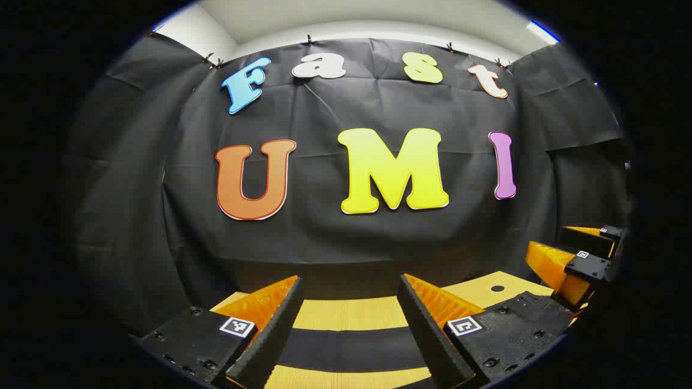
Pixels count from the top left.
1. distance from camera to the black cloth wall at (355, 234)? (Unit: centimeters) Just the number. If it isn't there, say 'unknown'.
52.0
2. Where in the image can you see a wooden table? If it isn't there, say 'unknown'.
(343, 313)
